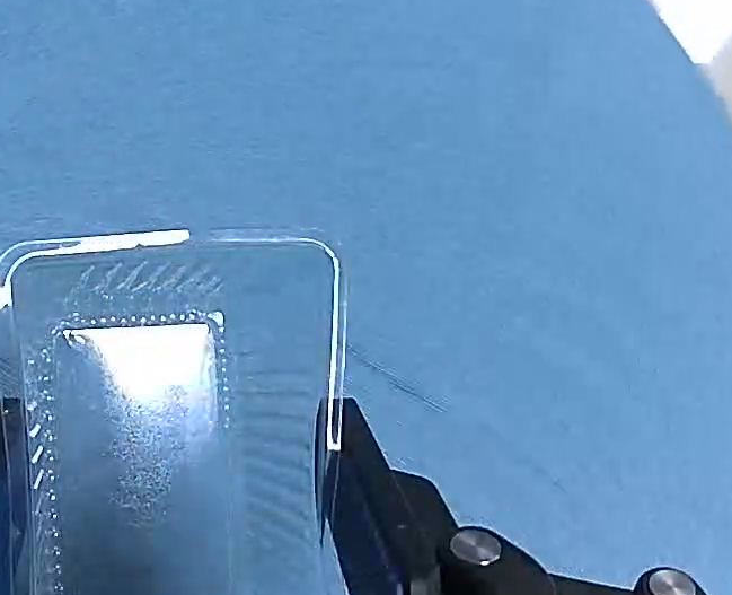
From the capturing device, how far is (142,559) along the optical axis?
0.414 ft

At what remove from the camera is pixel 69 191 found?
21.9cm

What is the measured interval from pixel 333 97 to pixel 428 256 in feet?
0.252

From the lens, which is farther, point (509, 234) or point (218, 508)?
point (509, 234)

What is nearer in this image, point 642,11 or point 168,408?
point 168,408

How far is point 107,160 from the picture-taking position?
229 millimetres

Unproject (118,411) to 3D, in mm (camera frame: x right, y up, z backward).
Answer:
(-47, -23, -127)

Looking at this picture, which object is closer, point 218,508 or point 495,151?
point 218,508

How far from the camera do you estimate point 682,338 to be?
0.294 m

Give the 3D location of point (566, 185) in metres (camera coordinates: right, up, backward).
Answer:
(0.093, 0.048, -0.303)

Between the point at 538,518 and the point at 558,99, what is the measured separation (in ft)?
0.647

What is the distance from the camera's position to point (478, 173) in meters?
0.286

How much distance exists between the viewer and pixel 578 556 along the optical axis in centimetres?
23.4

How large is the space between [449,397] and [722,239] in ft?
0.645

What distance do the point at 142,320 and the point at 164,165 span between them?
118 mm

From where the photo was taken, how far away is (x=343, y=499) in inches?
4.20

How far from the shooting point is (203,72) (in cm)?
25.9

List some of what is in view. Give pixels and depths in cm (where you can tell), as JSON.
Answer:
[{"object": "clear plastic tray", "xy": [172, 480]}, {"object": "blue round table", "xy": [284, 27], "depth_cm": 28.4}]
